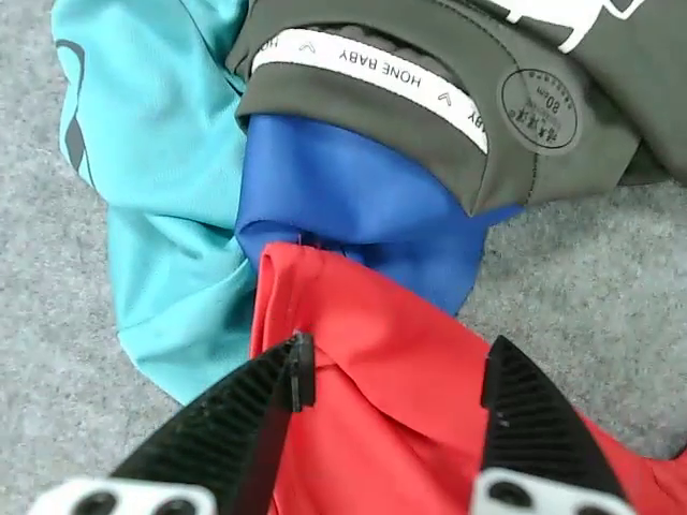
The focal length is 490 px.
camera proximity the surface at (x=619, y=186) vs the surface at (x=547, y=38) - The surface at (x=547, y=38).
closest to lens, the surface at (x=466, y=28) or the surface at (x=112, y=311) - The surface at (x=466, y=28).
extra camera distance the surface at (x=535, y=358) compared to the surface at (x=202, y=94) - 1 in.
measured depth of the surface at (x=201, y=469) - 3 in.
